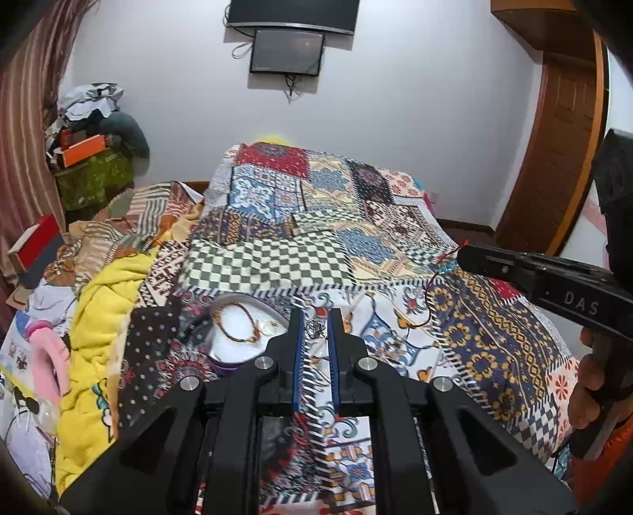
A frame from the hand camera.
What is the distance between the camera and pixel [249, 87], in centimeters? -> around 114.0 cm
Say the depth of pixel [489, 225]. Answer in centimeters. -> around 198.8 cm
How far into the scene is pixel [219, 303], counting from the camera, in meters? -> around 0.276 m
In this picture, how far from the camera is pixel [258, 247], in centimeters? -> around 39.4 cm
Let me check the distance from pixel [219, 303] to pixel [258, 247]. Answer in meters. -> around 0.139 m
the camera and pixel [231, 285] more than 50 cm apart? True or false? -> false
